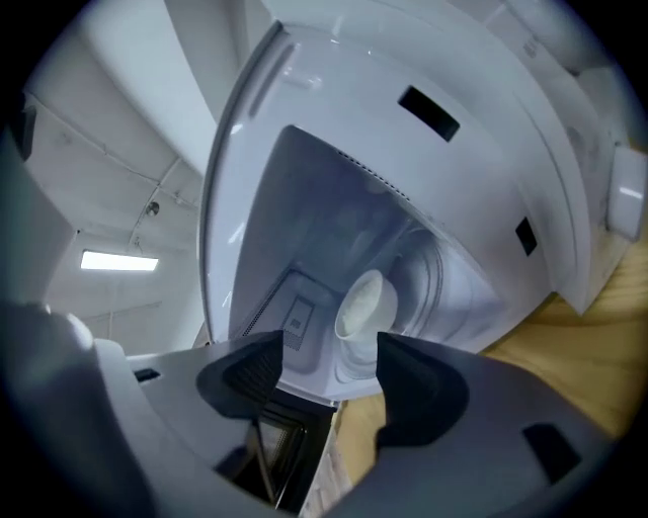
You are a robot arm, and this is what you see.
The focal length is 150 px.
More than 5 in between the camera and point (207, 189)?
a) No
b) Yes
a)
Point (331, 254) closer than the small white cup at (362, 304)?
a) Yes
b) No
b)
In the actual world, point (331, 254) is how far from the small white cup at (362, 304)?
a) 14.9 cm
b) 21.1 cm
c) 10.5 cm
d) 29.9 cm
b)
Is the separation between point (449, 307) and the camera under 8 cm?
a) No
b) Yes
a)
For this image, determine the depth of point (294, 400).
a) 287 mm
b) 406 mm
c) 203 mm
c)
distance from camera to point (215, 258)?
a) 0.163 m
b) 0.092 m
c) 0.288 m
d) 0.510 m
b)
